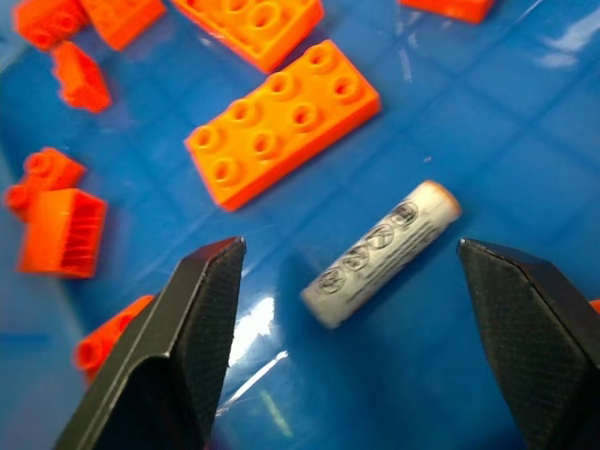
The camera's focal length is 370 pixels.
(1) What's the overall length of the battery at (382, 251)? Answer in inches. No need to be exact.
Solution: 2
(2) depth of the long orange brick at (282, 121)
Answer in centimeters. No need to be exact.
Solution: 13
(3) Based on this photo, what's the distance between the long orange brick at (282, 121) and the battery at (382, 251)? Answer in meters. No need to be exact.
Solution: 0.06
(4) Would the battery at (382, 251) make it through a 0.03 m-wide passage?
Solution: yes
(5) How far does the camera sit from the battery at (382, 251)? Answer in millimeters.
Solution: 104
